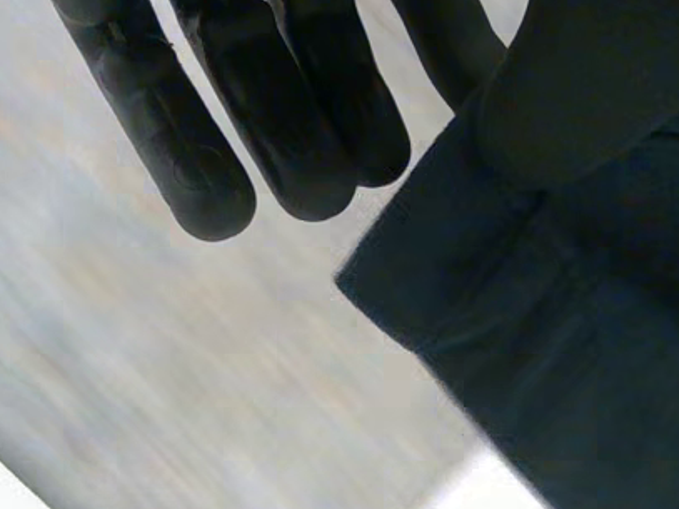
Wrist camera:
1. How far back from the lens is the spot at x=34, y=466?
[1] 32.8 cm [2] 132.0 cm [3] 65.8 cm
3
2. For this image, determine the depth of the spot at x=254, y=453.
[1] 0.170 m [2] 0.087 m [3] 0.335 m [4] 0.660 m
4
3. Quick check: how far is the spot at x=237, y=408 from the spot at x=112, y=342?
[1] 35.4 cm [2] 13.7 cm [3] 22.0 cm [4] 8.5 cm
2
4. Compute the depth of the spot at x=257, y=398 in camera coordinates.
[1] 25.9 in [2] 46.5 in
1
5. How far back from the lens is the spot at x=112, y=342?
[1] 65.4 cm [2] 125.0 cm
1
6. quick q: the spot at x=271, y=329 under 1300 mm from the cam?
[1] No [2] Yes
2
